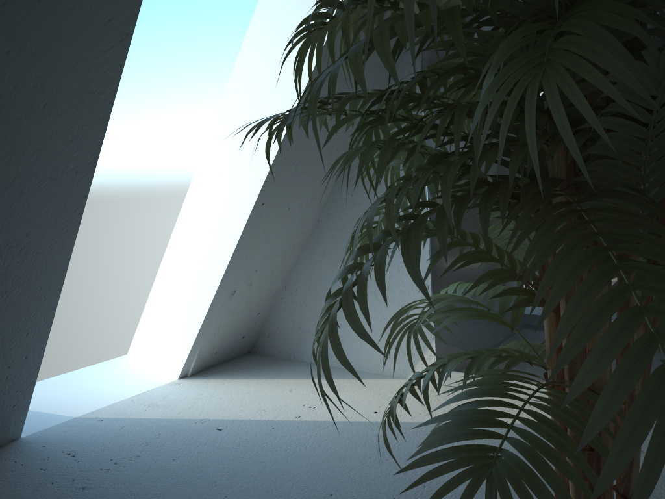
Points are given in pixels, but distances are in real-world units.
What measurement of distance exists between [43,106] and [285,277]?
1467 mm

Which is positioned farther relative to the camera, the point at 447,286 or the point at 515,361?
the point at 447,286

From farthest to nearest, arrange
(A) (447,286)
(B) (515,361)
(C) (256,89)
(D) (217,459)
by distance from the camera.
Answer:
(A) (447,286) → (C) (256,89) → (D) (217,459) → (B) (515,361)

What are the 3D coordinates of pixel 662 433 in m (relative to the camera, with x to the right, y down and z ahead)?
(0.22, 0.12, 0.39)

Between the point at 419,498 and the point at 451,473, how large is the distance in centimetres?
15

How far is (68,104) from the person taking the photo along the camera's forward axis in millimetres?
1326

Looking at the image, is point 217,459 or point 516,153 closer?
point 516,153

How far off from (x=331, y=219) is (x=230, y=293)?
520 millimetres

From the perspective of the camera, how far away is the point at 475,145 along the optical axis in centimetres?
59

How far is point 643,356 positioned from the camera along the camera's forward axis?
424 millimetres

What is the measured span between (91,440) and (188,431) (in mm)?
319

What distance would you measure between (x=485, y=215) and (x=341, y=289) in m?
0.18

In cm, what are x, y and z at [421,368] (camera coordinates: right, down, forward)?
(35, 47, 226)

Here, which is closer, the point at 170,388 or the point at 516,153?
the point at 516,153

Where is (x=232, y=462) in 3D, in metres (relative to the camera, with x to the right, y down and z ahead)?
(-0.29, 0.62, 1.69)

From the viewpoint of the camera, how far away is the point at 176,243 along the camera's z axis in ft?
7.83

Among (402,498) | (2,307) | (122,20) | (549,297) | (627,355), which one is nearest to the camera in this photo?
(627,355)

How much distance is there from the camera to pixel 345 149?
2.29 m

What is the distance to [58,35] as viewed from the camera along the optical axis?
121 cm

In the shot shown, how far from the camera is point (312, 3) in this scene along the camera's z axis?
1.82 metres

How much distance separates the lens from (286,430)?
189 cm

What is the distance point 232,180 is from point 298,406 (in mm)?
862

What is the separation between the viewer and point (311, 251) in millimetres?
2527
